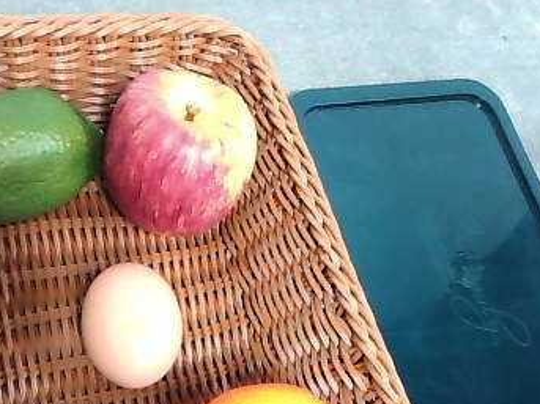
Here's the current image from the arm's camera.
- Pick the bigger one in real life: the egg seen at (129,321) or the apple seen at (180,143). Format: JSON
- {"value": "apple"}
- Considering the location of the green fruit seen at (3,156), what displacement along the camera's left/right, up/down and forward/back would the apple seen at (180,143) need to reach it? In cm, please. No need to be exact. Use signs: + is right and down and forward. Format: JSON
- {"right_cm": -7, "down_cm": 1, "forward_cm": -1}
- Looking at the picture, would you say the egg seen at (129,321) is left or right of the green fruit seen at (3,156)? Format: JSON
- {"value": "right"}
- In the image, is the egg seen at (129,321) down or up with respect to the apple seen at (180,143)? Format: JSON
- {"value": "down"}
